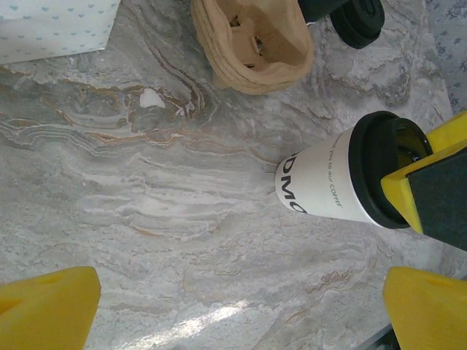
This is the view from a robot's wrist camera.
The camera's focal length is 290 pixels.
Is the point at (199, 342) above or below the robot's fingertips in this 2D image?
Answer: below
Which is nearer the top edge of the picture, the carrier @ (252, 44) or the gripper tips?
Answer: the carrier @ (252, 44)
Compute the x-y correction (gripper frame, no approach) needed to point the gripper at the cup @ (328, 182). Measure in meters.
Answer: 0.069 m right; 0.030 m down
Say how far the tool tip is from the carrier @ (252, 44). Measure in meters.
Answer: 0.254 m
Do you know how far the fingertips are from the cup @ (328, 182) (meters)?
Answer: 0.152 m
